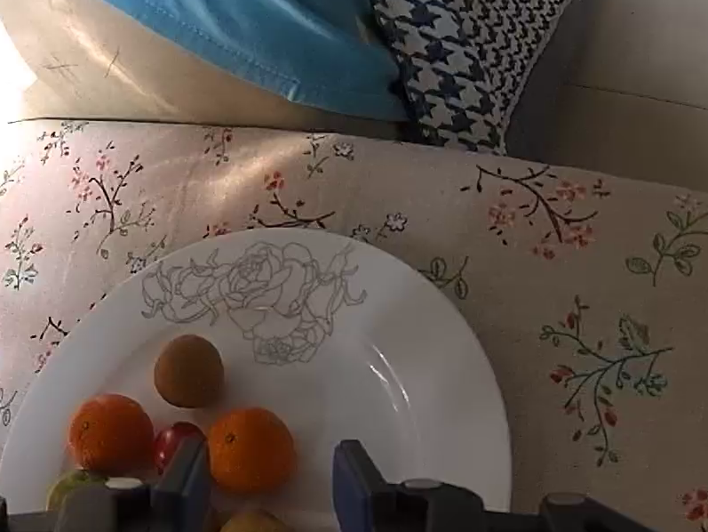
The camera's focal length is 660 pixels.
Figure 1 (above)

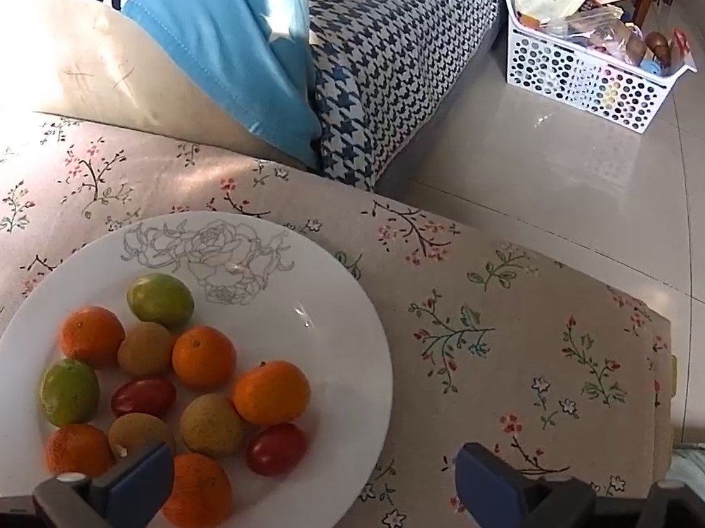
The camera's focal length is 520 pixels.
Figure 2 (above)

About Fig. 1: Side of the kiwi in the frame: left.
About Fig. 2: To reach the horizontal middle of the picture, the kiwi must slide right.
